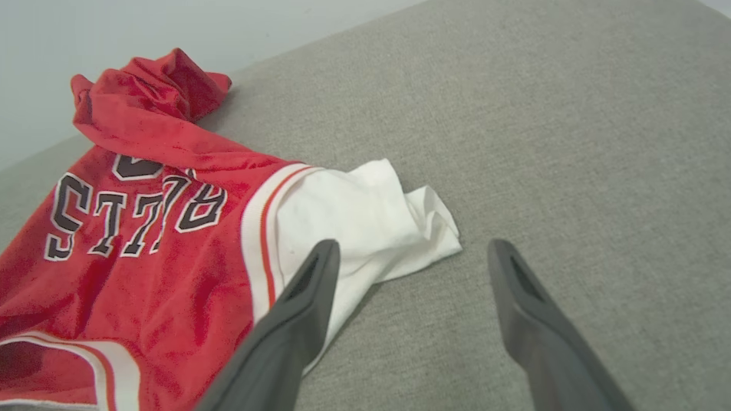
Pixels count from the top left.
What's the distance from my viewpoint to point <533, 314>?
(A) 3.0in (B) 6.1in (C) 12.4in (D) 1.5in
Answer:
(A) 3.0in
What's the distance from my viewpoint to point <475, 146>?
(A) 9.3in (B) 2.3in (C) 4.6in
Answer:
(A) 9.3in
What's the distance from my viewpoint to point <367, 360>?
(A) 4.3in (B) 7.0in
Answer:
(B) 7.0in
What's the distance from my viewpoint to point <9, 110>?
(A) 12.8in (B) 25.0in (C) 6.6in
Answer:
(B) 25.0in
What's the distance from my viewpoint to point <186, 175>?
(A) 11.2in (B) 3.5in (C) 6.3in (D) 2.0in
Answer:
(A) 11.2in
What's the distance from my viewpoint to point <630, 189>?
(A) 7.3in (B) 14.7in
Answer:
(A) 7.3in
